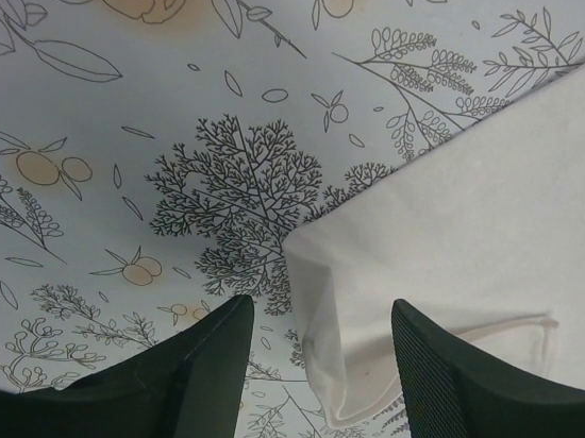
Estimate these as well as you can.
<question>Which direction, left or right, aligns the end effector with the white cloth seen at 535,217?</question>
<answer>For the white cloth seen at 535,217, it's right.</answer>
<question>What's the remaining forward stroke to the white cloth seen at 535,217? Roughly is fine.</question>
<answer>About 0.03 metres, forward only.</answer>
